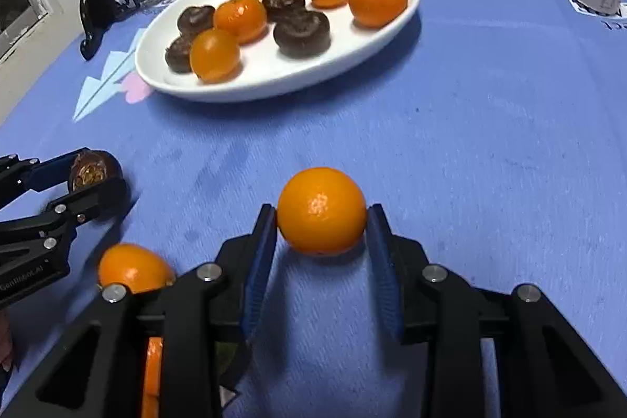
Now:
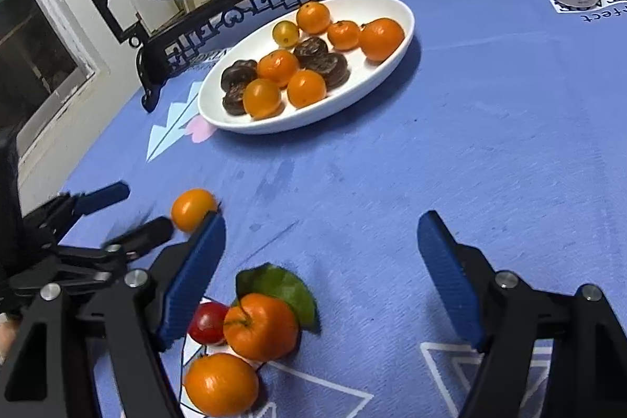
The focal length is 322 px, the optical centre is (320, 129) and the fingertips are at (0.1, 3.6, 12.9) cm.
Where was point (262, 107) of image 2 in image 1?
[213, 67]
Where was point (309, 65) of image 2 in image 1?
[281, 22]
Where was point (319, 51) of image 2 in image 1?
[294, 4]
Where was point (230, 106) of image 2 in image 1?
[173, 60]
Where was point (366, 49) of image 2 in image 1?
[357, 9]
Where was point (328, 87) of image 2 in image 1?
[304, 54]
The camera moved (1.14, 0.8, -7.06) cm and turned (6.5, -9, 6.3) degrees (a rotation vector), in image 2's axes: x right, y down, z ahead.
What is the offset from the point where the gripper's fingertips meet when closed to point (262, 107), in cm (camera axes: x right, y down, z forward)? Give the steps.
In image 1: (213, 67)
Lens distortion: small
Corrected for the turn = (213, 67) rotated by (-6.5, 9, -6.3) degrees = (264, 115)
Shift in y = 115 - 107 = 8 px, too small to triangulate
Estimated depth ≈ 29.7 cm
Right of the camera ≈ -5.5 cm
Down from the camera ≈ -2.0 cm
Offset = (right, down, depth) - fingertips = (-5.5, -2.0, 29.7) - (0.1, 3.6, 12.9) = (-5.6, -5.6, 16.8) cm
If I closed now, would that point be between the fingertips? no
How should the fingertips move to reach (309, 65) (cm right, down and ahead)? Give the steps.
In image 1: (281, 22)
Lens distortion: too large to triangulate
Estimated depth ≈ 31.1 cm
Right of the camera = (x - centre x) · depth / focal length = (309 - 320) · 31.1 / 322 = -1.1 cm
Down from the camera = (y - centre y) · depth / focal length = (65 - 129) · 31.1 / 322 = -6.2 cm
Offset = (right, down, depth) - fingertips = (-1.1, -6.2, 31.1) - (0.1, 3.6, 12.9) = (-1.2, -9.8, 18.2) cm
If I closed now, would that point be between the fingertips? no
